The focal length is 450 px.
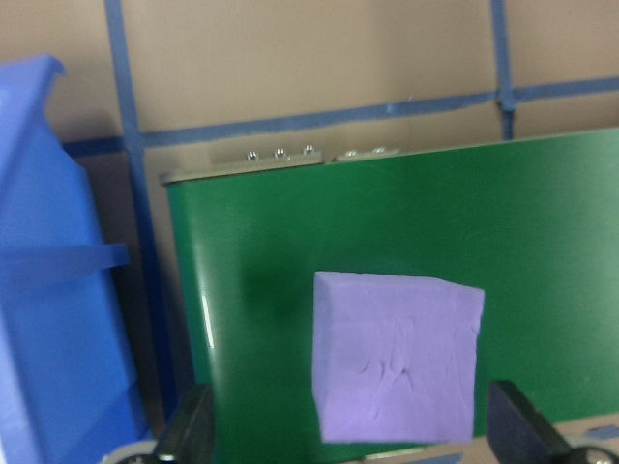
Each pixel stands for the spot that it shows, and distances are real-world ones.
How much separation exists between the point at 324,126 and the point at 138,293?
161 millimetres

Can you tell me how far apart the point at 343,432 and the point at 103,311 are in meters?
0.147

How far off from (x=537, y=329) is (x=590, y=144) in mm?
98

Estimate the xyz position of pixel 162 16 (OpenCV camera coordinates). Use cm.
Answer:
(-9.5, -13.6, 28.1)

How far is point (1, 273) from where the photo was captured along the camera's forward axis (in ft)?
0.509

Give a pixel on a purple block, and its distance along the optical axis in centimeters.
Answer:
(398, 360), 18.0 centimeters

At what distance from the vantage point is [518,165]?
226 millimetres

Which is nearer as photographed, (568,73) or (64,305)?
(64,305)

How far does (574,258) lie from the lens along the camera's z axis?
0.229 metres

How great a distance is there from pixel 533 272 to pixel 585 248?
30 millimetres

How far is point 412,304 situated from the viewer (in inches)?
7.13

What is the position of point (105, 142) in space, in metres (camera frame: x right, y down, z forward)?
(-0.131, -0.057, 0.283)

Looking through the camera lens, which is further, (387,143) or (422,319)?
(387,143)

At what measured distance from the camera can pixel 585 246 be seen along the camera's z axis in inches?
9.04

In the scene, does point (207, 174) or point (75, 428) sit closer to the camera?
point (75, 428)

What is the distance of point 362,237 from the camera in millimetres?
223

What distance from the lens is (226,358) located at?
0.222 metres

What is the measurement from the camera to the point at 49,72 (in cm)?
22.8
